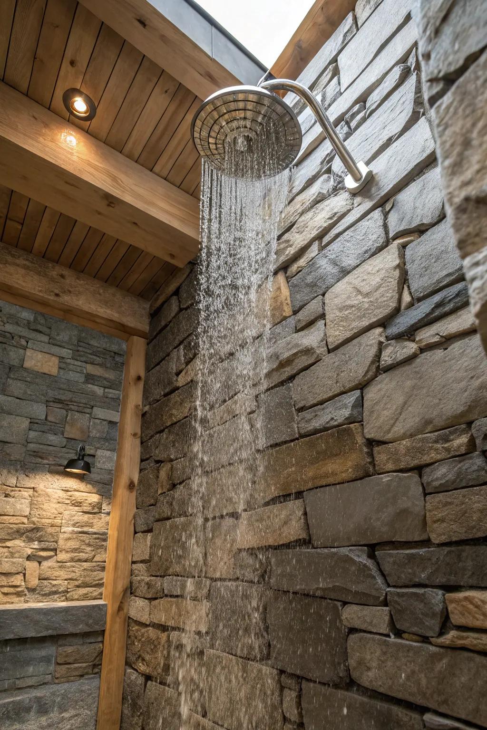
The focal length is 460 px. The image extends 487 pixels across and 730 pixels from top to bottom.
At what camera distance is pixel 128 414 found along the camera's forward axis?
8.19ft

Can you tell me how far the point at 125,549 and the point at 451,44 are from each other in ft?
7.53

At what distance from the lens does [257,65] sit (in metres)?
1.88

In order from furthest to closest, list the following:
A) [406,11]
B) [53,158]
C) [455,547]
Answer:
[53,158], [406,11], [455,547]

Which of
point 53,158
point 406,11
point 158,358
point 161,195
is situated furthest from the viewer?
point 158,358

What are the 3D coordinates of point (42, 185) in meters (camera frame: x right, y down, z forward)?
(-0.81, -0.73, 1.84)

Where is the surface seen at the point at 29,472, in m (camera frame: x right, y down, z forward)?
(-1.44, 0.72, 3.06)

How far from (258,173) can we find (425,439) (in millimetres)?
1099

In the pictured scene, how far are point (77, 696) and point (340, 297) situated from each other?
2.13 meters

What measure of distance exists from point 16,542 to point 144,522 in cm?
121

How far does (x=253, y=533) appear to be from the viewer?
1486 mm

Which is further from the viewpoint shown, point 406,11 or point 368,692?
point 406,11

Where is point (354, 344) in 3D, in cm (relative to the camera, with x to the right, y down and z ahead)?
(32, -6, 130)

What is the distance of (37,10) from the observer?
151cm

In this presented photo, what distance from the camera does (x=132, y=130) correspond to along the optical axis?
190 cm

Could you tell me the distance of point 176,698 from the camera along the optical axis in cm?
165

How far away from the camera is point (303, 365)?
1.47 meters

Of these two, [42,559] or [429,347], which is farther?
[42,559]

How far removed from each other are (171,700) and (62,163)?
207cm

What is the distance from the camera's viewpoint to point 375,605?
1.04 meters

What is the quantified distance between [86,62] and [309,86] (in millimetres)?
850

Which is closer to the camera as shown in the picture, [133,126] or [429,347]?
[429,347]

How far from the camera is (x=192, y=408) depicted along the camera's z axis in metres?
2.07
